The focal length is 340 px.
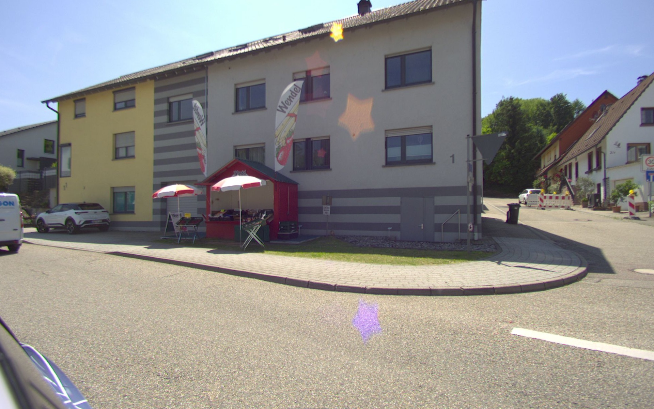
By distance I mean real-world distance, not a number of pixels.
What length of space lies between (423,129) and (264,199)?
22.1 ft

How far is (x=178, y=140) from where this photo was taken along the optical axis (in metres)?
16.8

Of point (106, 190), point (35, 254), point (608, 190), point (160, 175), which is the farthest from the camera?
point (608, 190)

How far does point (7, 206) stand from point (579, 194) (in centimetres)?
3477

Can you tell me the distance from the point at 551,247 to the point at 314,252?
6.78 metres

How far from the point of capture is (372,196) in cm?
1261

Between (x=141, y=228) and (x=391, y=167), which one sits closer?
(x=391, y=167)

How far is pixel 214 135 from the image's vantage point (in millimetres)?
15867

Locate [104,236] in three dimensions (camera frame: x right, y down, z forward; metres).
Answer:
(-10.29, 1.51, 16.06)

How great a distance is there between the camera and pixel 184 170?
16608 millimetres

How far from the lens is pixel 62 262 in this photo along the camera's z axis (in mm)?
9311

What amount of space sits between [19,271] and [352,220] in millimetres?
9701

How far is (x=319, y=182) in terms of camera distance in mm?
13527

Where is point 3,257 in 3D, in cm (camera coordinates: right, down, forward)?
(-995, 164, 1064)

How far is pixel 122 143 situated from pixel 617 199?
29.9 m

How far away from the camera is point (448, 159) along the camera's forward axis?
11.6 meters

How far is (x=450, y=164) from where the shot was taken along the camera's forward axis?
38.0 feet

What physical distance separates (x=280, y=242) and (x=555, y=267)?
24.9ft

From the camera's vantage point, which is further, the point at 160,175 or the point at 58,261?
the point at 160,175

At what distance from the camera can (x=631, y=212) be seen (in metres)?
20.8

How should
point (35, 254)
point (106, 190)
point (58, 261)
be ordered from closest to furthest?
point (58, 261)
point (35, 254)
point (106, 190)

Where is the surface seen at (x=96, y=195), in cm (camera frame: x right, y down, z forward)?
(-1276, -45, 1925)
